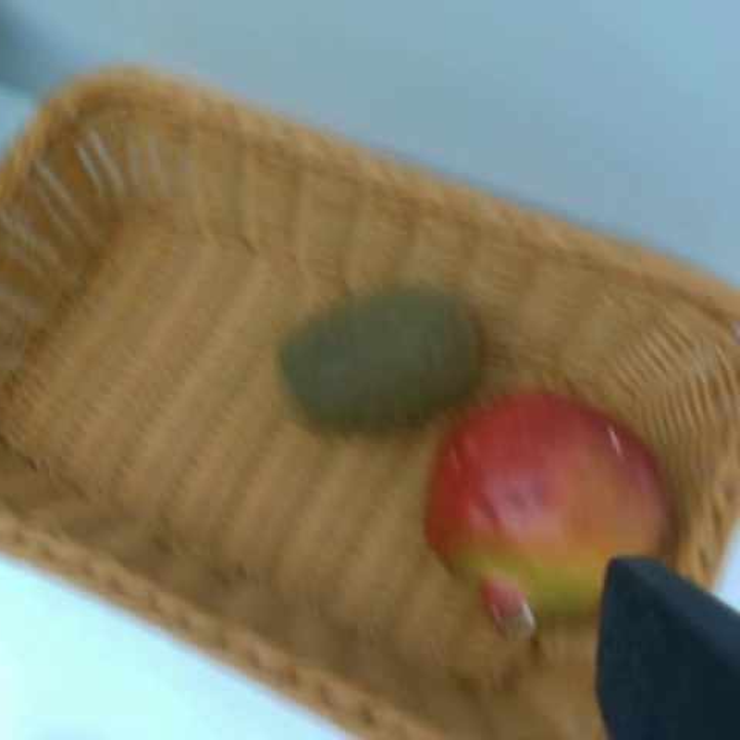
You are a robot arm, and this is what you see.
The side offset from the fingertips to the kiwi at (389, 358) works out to 48 mm right.
